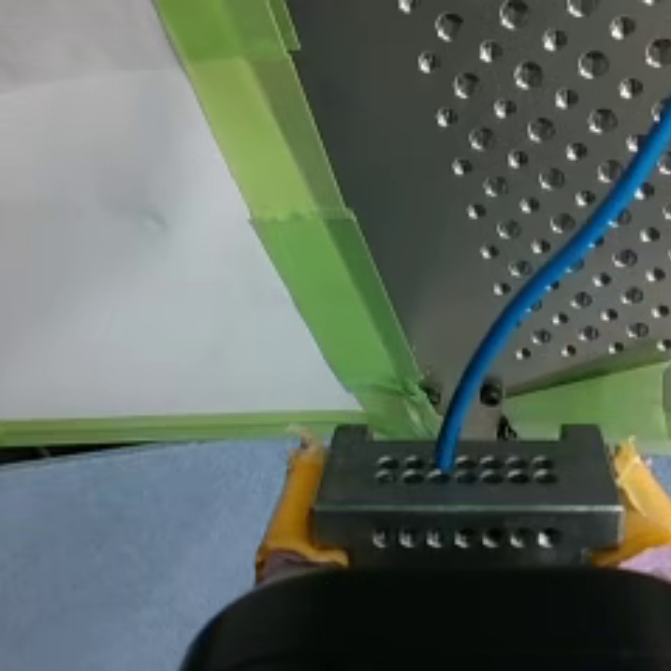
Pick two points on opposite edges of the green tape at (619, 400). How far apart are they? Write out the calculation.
Actual size ≈ 7.4 cm
Edges: (503, 408), (663, 408)
Size in pixels = 663 − 503 = 160 px
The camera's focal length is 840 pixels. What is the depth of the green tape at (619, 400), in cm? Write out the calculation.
Distance from the camera = focal length × actual size ÷ size in pixels = 840 × 7.4 ÷ 160 = 38.9 cm
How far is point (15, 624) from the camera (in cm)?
54.7
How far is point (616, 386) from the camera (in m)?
0.371
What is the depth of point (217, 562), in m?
0.518
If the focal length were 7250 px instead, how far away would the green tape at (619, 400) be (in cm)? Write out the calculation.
Distance from the camera = focal length × actual size ÷ size in pixels = 7250 × 7.4 ÷ 160 = 335.3 cm
